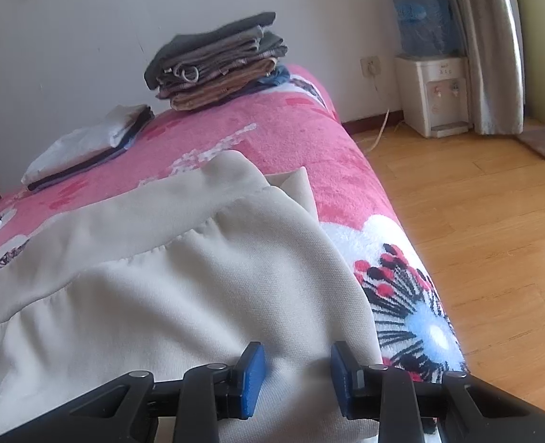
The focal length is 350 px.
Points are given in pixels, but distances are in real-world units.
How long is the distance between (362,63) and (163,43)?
0.894 metres

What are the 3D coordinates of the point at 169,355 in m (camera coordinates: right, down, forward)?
(-0.051, 0.063, 0.159)

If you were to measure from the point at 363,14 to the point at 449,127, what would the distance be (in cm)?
62.9

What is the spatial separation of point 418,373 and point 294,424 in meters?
0.075

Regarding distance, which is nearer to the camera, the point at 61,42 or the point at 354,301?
the point at 354,301

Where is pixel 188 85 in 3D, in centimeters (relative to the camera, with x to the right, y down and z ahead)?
(-16.3, -26.4, 64.4)

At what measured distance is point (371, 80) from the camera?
1.527 m

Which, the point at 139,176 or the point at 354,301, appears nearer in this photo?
the point at 354,301

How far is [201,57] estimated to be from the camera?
24.29 inches

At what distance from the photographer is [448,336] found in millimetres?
182

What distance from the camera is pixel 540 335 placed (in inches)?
21.93

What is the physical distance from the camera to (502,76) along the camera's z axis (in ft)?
3.647

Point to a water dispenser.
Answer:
[432, 94]

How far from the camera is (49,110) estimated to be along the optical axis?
1510 millimetres

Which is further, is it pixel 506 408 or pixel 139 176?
pixel 139 176

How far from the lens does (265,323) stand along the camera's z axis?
6.27 inches

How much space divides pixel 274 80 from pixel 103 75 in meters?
1.203

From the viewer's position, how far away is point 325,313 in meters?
0.157
